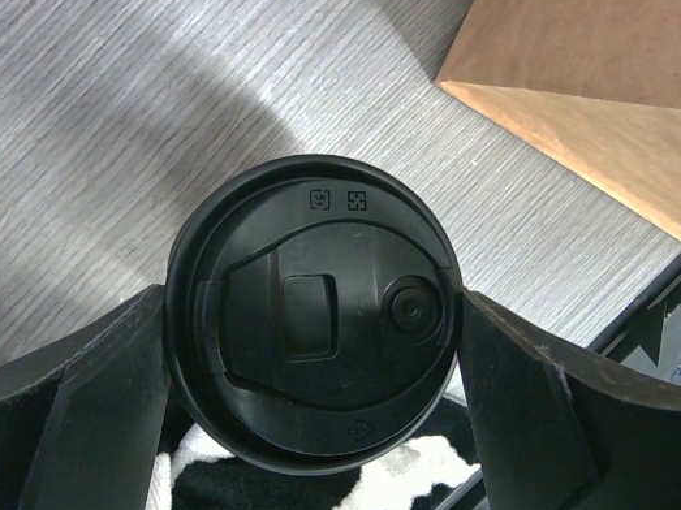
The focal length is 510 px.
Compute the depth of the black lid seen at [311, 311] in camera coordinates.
5.2 inches

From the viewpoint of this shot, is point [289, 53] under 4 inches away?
No

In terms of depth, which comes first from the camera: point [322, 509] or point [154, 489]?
Point [154, 489]

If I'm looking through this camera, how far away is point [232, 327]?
5.0 inches

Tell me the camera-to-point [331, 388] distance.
5.2 inches

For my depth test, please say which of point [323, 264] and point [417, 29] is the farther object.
Point [417, 29]

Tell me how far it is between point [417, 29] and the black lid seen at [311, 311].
6.0 inches

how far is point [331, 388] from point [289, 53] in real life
5.5 inches

